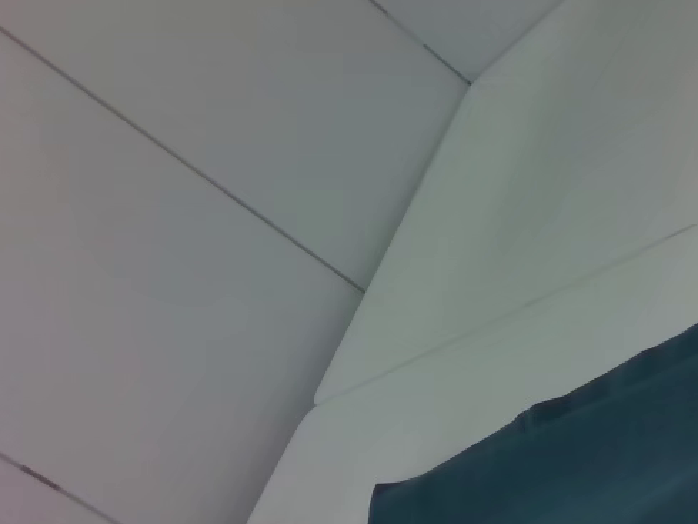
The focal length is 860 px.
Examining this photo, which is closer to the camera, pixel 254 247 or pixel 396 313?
pixel 396 313

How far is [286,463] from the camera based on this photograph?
3.197 feet

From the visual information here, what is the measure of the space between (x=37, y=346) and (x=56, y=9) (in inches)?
16.28

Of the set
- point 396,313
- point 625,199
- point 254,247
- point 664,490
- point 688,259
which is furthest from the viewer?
point 254,247

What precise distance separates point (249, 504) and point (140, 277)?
0.297m

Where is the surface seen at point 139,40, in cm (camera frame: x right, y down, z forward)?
(-26.5, -28.1, 112.1)

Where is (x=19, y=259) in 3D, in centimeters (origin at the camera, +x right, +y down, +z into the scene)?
(-36.8, -0.3, 99.8)

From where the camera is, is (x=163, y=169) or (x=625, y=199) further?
(x=163, y=169)

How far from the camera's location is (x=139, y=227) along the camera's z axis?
3.487 feet

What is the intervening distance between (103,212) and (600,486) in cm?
75.3

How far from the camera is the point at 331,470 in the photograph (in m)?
0.831

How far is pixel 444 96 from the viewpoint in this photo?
1.309m

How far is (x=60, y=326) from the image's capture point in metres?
0.997

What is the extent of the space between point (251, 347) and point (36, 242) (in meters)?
0.276

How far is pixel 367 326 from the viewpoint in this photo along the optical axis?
102.8cm

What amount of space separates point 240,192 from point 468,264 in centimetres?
39.1

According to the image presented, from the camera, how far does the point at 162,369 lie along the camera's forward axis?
3.376 feet

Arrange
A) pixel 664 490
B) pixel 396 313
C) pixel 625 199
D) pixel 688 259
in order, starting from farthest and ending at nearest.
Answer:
pixel 396 313 → pixel 625 199 → pixel 688 259 → pixel 664 490

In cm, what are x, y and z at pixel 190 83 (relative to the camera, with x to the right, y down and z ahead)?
(-20.4, -23.1, 113.8)

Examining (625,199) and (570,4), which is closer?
(625,199)

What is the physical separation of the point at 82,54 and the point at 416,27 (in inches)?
19.10

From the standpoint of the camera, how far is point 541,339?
2.019 ft

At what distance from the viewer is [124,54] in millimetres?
1109
